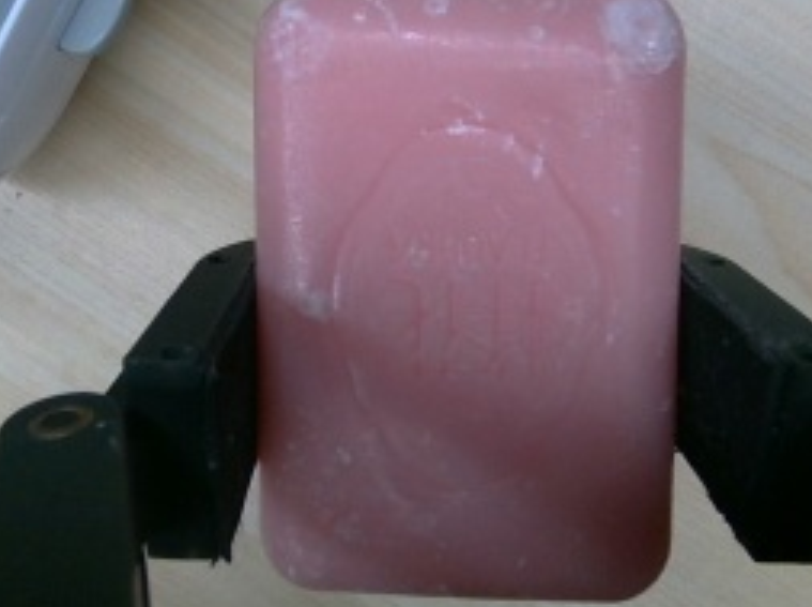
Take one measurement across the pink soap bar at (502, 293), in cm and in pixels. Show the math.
True span: about 5.0 cm
Edges: (261, 293), (675, 293)
Span in pixels = 675 - 261 = 414 px
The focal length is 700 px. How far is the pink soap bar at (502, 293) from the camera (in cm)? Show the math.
Distance from the camera = focal length * true span / span in pixels = 700 * 5.0 / 414 = 8.5 cm
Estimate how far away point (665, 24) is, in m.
0.078
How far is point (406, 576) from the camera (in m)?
0.086
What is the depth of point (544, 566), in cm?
8.5
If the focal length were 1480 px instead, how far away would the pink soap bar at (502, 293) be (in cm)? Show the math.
Distance from the camera = focal length * true span / span in pixels = 1480 * 5.0 / 414 = 17.9 cm
